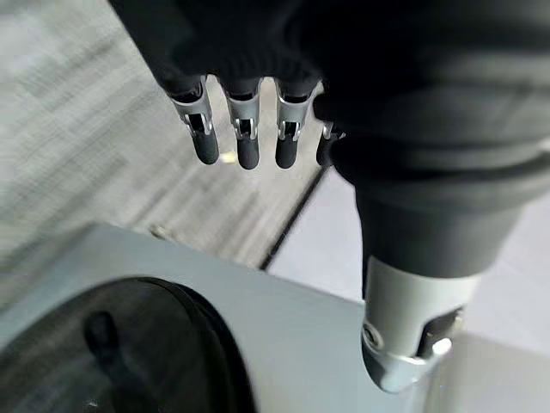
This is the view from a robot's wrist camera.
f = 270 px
Looking at the spot at pixel <453, 301> and the spot at pixel <487, 345>, the one further back is the spot at pixel <487, 345>.
From where the picture was taken, the spot at pixel <299, 360> is about 22.2 cm away.
The distance of the spot at pixel <88, 225> from the spot at pixel <21, 107> is about 24.9 cm.
